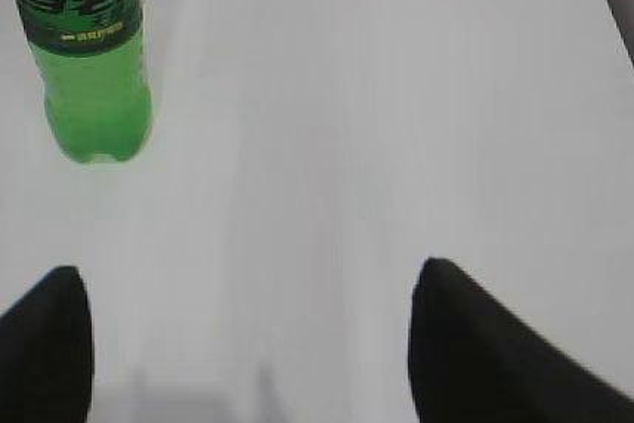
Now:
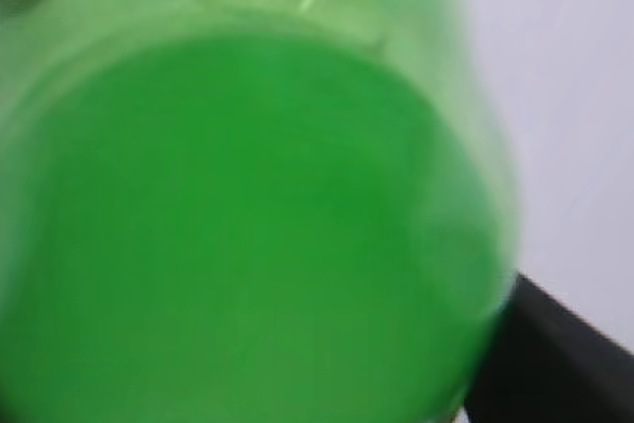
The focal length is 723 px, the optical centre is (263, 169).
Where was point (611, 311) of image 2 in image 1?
[262, 65]
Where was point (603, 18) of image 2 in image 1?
out of view
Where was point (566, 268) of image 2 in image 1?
[247, 51]
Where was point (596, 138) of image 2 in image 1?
[270, 0]
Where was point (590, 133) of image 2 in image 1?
out of view
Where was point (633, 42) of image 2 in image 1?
out of view
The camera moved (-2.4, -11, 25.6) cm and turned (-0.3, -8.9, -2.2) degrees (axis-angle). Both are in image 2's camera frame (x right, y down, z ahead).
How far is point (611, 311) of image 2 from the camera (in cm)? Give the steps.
Same point in image 1: (262, 65)
Lens distortion: small
Without the rotation = (262, 65) rotated by (0.3, 8.9, 2.2) degrees = (379, 62)
Parallax in y = 62 - 311 = -249 px
Pixels from centre = 62 - 169 = -107 px
Depth = (focal length * move down - pixels from centre * move ahead) / parallax = (723 * (-11) - (-107) * 25.6) / (-249) = (-7953 - (-2739.2)) / (-249) = -5213.8 / (-249) = 20.9 cm
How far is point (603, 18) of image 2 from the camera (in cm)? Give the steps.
Same point in image 1: out of view, so can't triangulate
Depth ~ 28.3 cm
